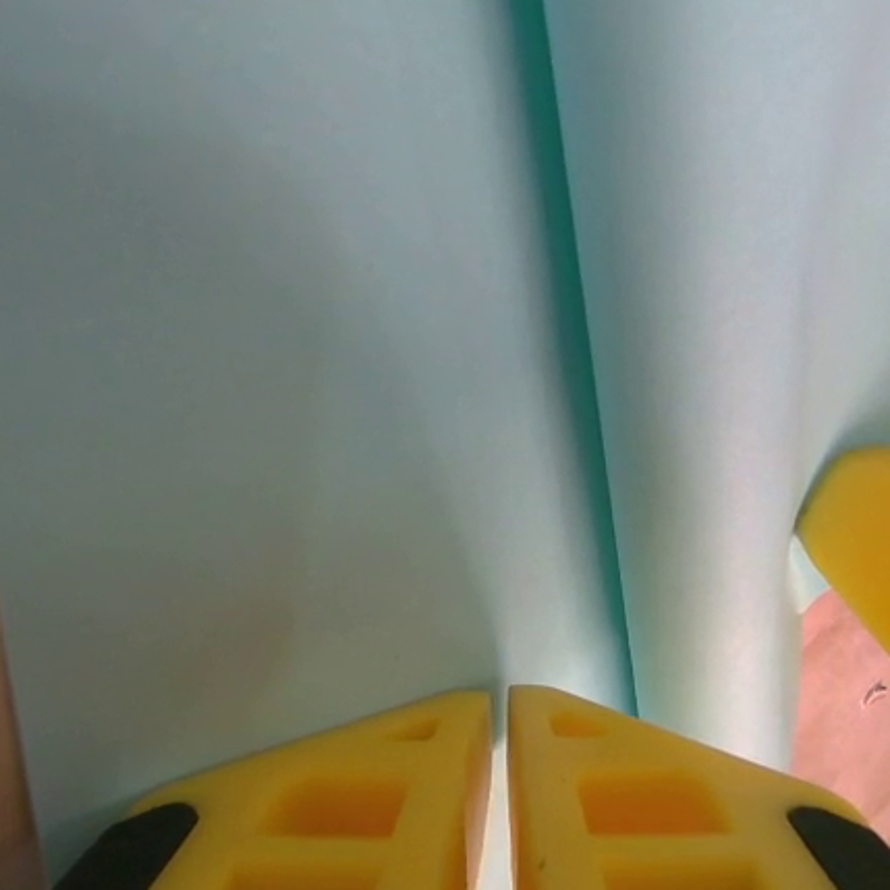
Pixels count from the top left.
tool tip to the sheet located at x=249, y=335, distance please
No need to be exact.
about 57 mm

